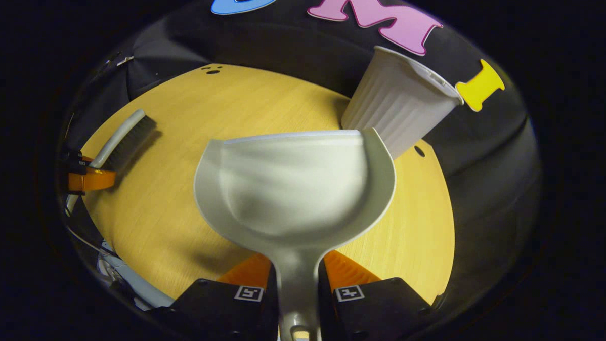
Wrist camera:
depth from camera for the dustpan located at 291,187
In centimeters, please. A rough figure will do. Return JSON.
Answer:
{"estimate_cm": 17}
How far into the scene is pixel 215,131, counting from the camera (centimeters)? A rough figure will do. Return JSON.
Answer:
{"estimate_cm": 29}
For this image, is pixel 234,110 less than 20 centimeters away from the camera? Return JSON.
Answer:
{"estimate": false}
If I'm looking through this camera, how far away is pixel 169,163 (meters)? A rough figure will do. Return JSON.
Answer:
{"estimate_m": 0.22}
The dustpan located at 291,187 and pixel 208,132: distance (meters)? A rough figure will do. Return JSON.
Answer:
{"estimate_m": 0.25}
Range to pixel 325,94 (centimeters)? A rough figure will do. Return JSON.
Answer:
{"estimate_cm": 49}
